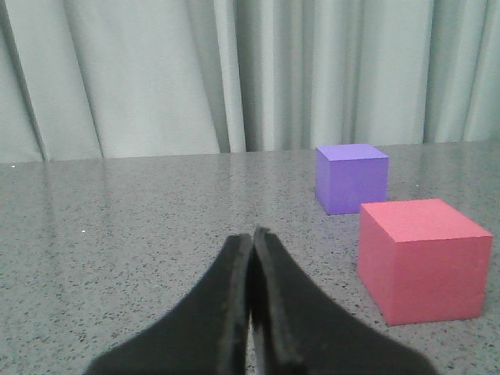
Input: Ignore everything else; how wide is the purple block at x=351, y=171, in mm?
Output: 78 mm
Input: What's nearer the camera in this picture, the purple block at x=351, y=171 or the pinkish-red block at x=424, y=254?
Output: the pinkish-red block
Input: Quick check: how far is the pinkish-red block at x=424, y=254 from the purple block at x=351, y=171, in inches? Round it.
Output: 7 in
